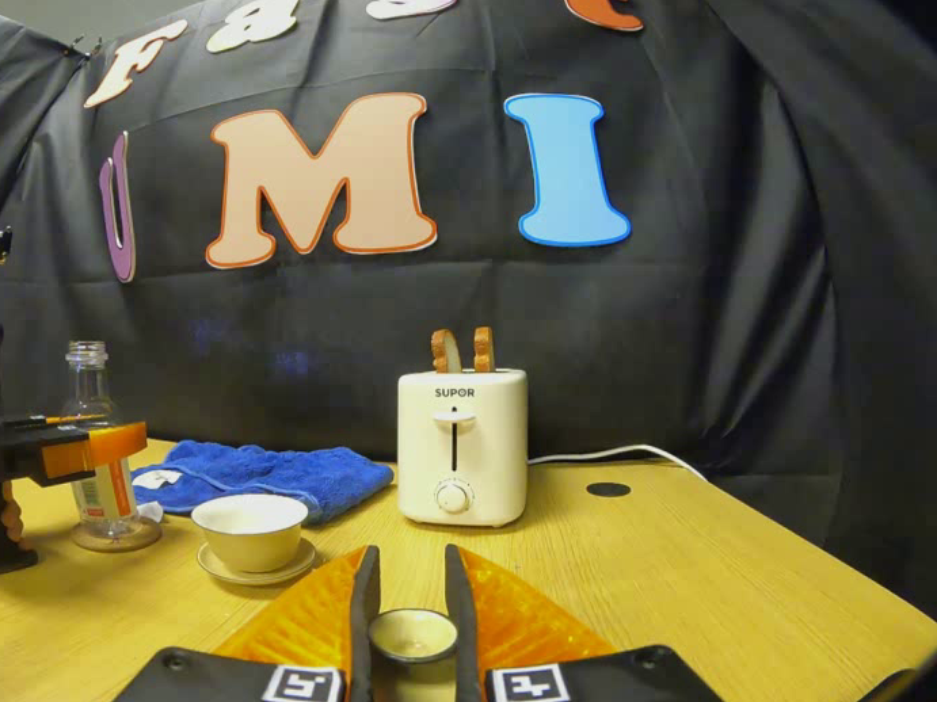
how far and which way, in camera directions (left/right, up/down, forward/back), is the white toaster at pixel [461, 408] from the bottle at pixel [106, 503]?
[A] 329 millimetres to the right; 99 millimetres down; 96 millimetres forward
[B] 329 millimetres to the left; 99 millimetres down; 96 millimetres forward
[C] 329 millimetres to the left; 99 millimetres up; 96 millimetres forward
[D] 329 millimetres to the right; 99 millimetres up; 96 millimetres forward
D
Is the white toaster narrow enough for a parallel gripper with a 60 millimetres stroke?
[A] Yes
[B] No
B
Horizontal direction for moving the bottle to the blue towel at pixel [328, 479]? (left/right)
[A] left
[B] right
B
to bring the bottle to the blue towel at pixel [328, 479], closer to camera or farther from camera?
[A] closer
[B] farther
B
